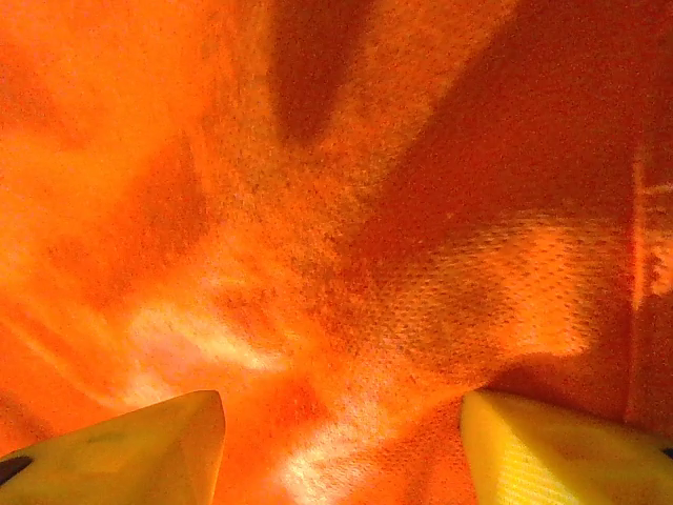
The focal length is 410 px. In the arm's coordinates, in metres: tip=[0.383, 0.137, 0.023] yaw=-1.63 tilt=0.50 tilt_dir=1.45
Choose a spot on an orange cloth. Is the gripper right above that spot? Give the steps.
Orange cloth: pixel (344, 215)
Spot straight below the gripper: (361, 384)
Offset right in the picture ≈ -0.005 m
Offset up in the picture ≈ 0.043 m
Picture right, in the arm's axes = (cos(yaw), sin(yaw)) = (cos(-1.63), sin(-1.63)) = (-0.059, -0.998)
Picture up, in the arm's axes = (-sin(yaw), cos(yaw)) = (0.998, -0.059)
Move = offset right * picture right + offset up * picture up = -0.005 * (-0.059, -0.998) + 0.043 * (0.998, -0.059) = (0.043, 0.002) m
Goal = tip + move = (0.383, 0.137) + (0.043, 0.002) = (0.426, 0.139) m
Length of the move = sqrt(0.043^2 + 0.002^2) = 0.043 m
Lined up (within 0.02 m)? 0.043 >= 0.02, so no
